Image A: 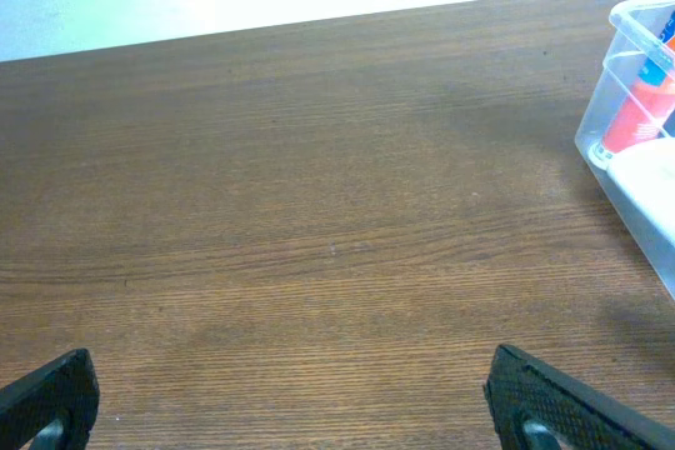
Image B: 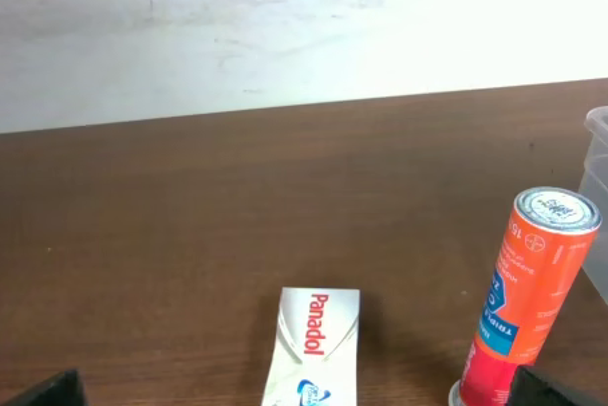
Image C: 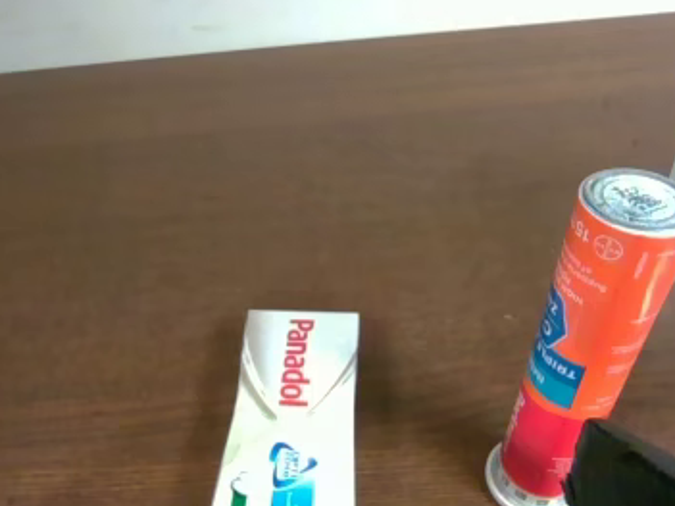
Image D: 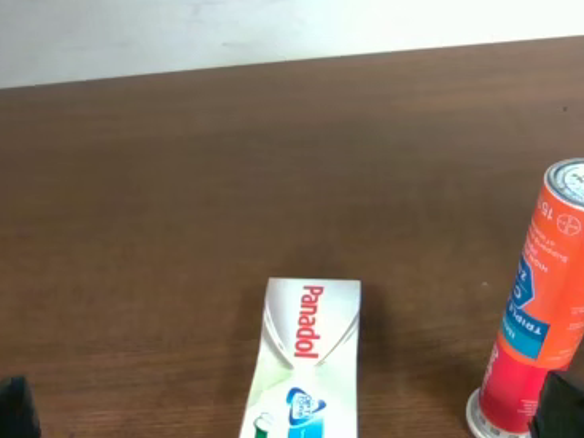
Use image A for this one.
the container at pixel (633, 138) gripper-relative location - Right 21.6 cm, then up 1.0 cm, then forward 18.5 cm.
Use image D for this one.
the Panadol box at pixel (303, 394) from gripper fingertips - 13.7 cm.
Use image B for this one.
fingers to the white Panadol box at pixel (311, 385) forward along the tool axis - 9.8 cm.
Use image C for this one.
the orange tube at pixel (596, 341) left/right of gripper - Right.
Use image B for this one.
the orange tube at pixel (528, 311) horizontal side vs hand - Right.
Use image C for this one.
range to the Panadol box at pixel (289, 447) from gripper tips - 14.0 cm.
